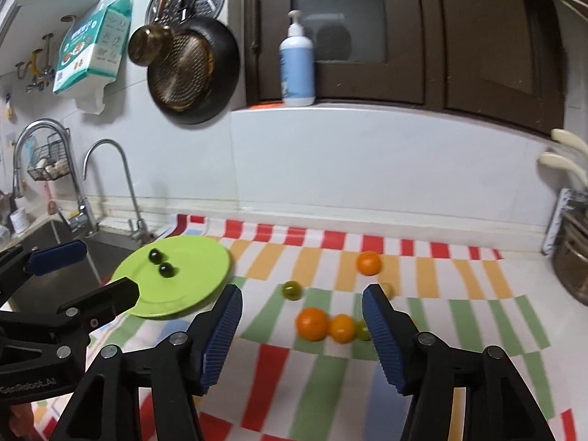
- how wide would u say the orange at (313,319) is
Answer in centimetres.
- Approximately 3.8 centimetres
